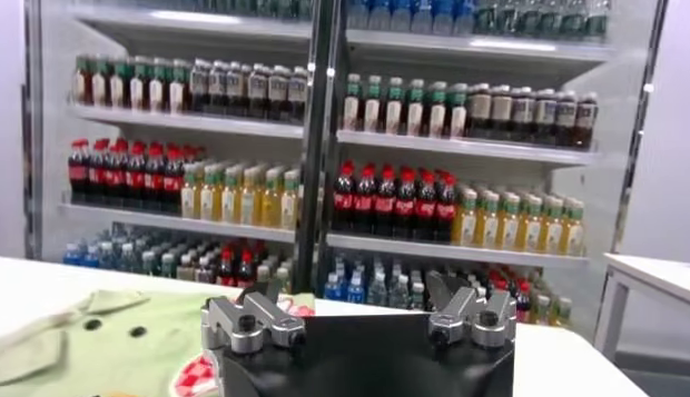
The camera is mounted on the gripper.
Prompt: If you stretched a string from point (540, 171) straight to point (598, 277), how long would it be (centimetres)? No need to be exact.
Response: 51 centimetres.

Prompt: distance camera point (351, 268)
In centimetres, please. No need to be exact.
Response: 142 centimetres.

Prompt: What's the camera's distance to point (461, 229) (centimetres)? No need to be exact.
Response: 123 centimetres.

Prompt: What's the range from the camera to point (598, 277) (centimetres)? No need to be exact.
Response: 116 centimetres.

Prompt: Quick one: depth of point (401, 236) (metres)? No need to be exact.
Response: 1.26 metres.

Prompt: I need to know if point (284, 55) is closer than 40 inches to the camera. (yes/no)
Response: No.

